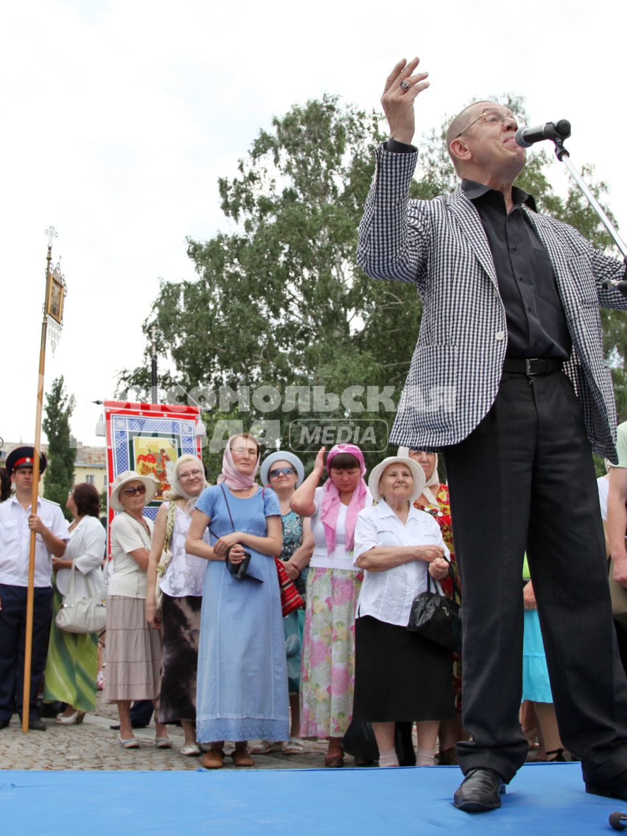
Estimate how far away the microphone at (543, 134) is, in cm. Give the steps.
Edges: (515, 139), (570, 129)
True size across the view ≈ 15.8 cm
Size in the image = sqrt((570 - 515)^2 + (139 - 129)^2) = 56 px
Focal length ≈ 1020 px
Depth = focal length * true size / size in the image = 1020 * 15.8 / 56 = 287.8 cm
